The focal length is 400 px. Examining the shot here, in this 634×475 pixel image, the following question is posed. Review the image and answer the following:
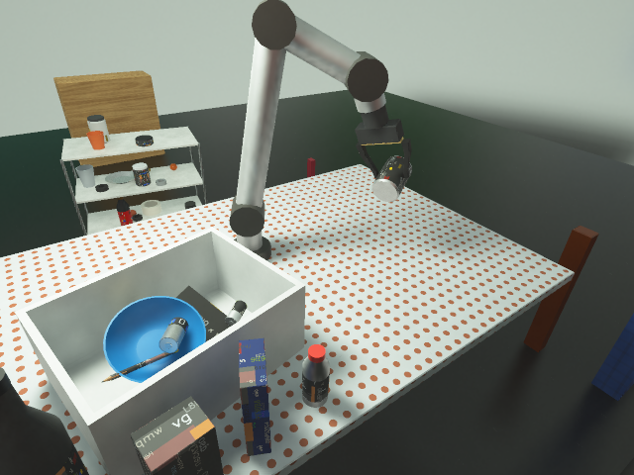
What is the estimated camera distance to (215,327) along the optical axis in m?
0.783

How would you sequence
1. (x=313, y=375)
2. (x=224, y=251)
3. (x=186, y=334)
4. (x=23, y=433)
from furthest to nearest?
(x=224, y=251)
(x=186, y=334)
(x=313, y=375)
(x=23, y=433)

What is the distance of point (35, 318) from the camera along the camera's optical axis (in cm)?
70.3

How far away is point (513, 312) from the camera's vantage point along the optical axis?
3.196 feet

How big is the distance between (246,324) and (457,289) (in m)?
0.601

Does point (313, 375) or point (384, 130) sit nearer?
point (313, 375)

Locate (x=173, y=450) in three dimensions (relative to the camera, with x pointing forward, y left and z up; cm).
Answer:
(50.7, 18.0, -26.8)

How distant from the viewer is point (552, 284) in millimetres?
1070

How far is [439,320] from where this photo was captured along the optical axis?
37.14 inches

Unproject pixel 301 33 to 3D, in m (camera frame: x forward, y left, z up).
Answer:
(0.819, 0.031, 0.415)

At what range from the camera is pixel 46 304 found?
0.708m

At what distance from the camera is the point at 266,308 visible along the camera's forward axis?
2.337 feet

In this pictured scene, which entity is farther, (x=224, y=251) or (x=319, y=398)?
(x=224, y=251)

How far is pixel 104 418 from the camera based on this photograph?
20.97 inches

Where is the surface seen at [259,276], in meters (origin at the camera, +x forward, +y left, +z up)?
(0.853, 0.122, -0.083)

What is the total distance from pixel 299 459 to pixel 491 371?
1353mm

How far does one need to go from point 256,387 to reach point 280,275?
0.855 ft

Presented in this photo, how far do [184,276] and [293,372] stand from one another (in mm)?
331

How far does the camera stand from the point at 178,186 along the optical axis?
7.102ft

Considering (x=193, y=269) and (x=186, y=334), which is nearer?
(x=186, y=334)

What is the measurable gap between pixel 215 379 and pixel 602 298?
228.8cm

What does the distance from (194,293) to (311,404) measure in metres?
0.310

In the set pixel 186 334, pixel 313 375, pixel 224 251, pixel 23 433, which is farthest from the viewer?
pixel 224 251
